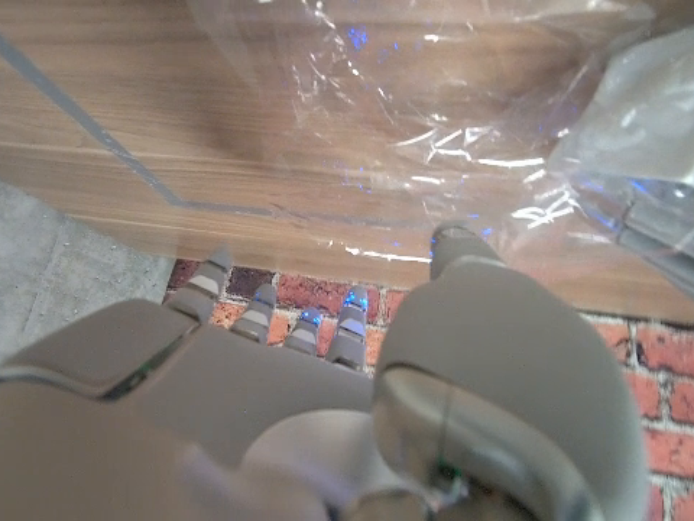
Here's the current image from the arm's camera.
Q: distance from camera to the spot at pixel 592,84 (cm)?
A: about 16.1 cm
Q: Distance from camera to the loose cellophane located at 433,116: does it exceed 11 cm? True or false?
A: true
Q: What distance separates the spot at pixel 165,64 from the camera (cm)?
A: about 17.4 cm
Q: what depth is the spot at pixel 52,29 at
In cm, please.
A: about 15.9 cm
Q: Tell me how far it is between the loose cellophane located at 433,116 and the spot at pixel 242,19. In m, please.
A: about 0.109 m
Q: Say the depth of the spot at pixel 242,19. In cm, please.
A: about 14.6 cm
